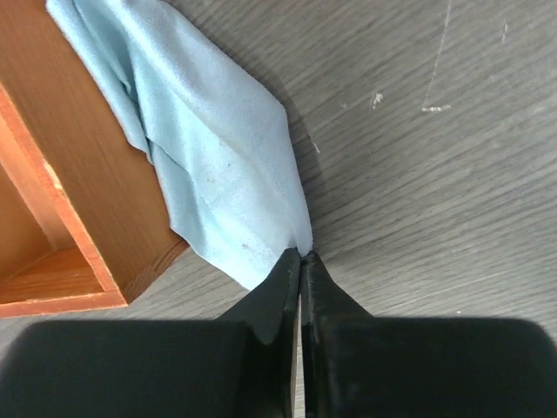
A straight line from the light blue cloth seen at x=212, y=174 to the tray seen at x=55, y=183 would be 0.049 m long.
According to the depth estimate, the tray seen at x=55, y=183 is 0.109 m from the camera.
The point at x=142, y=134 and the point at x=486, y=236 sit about 0.124 m from each other.
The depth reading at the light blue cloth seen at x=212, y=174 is 0.138 m.
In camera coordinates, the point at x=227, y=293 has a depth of 0.175 m.
